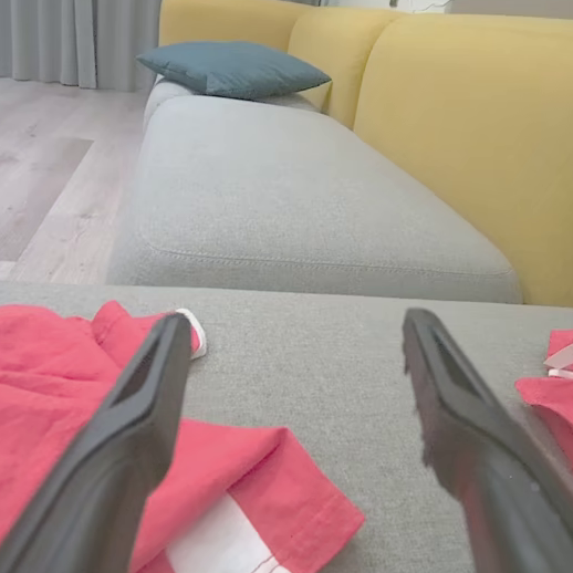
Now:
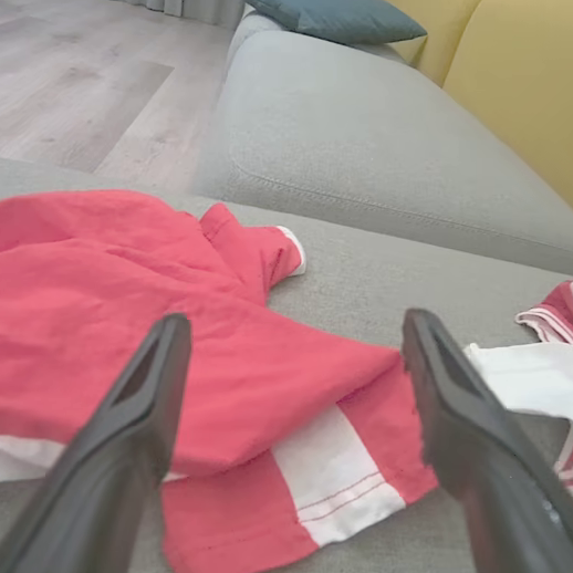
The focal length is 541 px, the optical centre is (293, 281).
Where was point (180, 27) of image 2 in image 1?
[97, 98]
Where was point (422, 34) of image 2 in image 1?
[326, 81]
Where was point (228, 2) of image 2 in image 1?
[141, 69]
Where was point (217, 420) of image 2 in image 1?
hidden
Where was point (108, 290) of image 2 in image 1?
out of view
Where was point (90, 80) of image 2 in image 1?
[8, 165]
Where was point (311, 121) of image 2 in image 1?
[218, 187]
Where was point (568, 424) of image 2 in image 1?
hidden
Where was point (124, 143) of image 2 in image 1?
[48, 224]
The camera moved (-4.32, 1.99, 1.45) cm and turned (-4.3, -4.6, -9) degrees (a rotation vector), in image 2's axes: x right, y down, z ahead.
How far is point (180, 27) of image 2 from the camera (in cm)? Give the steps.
Match in image 1: (97, 98)
Lens distortion: small
With the camera's turn undone = (97, 98) rotated by (4.3, 4.6, 9) degrees = (174, 31)
Parallax in x = 174 - 180 = -6 px, too small to triangulate
Depth ≈ 311.8 cm
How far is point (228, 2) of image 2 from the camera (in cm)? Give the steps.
Match in image 1: (141, 69)
Lens distortion: small
With the camera's turn undone = (141, 69) rotated by (4.3, 4.6, 9) degrees = (221, 6)
Parallax in x = 221 - 228 = -7 px, too small to triangulate
Depth ≈ 339.7 cm
